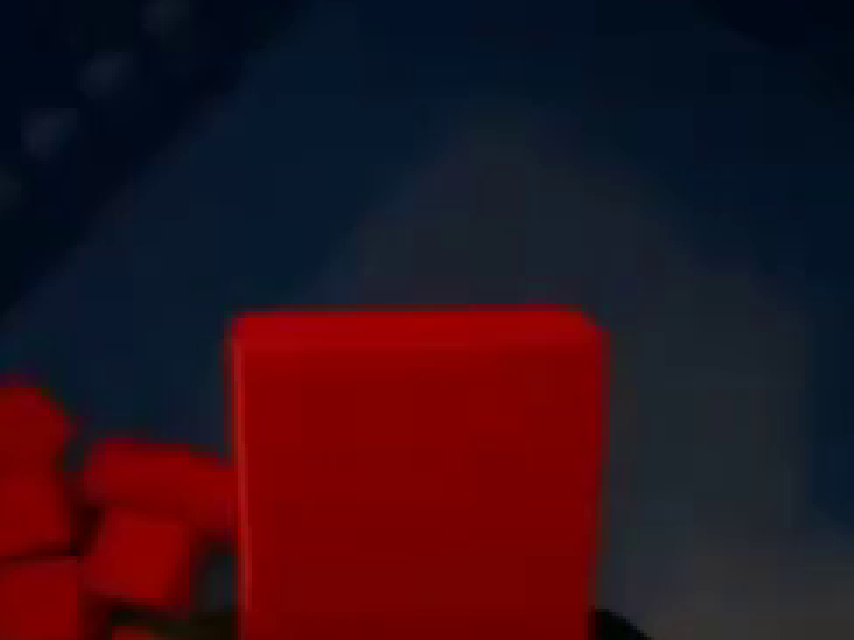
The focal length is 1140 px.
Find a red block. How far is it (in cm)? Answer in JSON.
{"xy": [15, 424], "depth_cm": 42.8}
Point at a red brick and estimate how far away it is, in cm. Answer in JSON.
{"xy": [15, 505], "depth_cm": 40.3}
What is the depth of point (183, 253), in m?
0.449
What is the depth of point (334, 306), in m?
0.432
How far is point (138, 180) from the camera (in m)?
0.458
